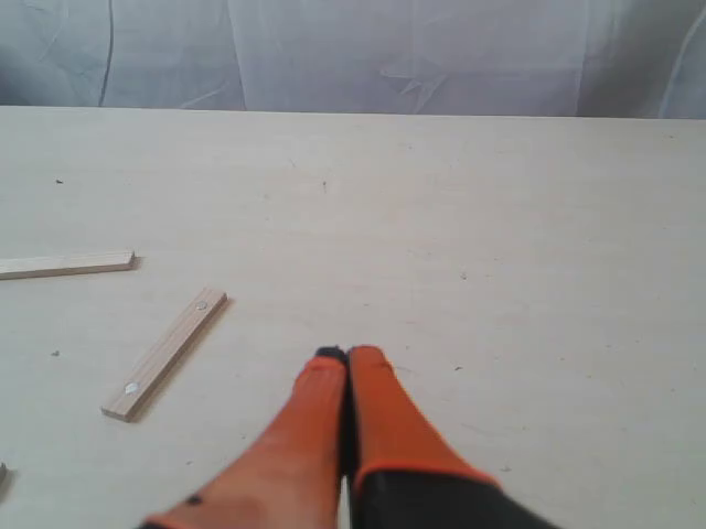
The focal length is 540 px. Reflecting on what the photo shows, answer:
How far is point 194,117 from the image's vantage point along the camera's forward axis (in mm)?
668

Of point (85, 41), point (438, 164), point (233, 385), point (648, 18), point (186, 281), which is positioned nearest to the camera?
point (233, 385)

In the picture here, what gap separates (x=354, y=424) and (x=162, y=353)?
28.3 centimetres

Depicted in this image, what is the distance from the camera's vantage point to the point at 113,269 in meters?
0.423

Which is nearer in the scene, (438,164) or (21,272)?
(21,272)

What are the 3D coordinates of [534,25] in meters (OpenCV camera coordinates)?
(0.225, -0.267, 0.677)

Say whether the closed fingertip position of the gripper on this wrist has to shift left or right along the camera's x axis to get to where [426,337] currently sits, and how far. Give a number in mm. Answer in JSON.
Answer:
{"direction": "right", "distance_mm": 50}

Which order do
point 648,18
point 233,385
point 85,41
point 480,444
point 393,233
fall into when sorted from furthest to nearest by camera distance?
point 85,41, point 648,18, point 393,233, point 233,385, point 480,444

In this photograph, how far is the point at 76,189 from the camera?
0.531 m

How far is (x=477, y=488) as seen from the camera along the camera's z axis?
0.223 ft

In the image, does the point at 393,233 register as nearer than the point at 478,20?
Yes

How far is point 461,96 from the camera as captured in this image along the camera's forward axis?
745mm

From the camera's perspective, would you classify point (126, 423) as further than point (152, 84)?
No

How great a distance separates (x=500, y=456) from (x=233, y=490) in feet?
0.843

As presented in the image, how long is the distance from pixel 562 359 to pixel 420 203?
0.661ft

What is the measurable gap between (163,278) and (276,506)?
38.0 centimetres

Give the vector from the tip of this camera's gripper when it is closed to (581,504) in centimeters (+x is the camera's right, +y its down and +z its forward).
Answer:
(11.3, 9.6, 14.9)

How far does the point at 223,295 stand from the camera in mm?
395

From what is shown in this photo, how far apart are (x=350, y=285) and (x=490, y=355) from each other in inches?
4.48

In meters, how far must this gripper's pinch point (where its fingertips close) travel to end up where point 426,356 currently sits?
0.236

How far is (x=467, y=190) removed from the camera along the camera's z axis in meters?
0.514

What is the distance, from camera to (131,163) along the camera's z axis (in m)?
0.572

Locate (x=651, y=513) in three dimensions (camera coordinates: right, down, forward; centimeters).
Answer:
(14.5, 13.1, 26.5)

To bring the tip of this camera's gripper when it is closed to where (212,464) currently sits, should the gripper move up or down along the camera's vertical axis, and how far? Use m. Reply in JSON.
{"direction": "down", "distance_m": 0.086}

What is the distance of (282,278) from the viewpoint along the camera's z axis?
0.414m

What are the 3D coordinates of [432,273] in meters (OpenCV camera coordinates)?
(0.062, 0.024, 0.414)

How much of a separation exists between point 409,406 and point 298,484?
2.7 centimetres
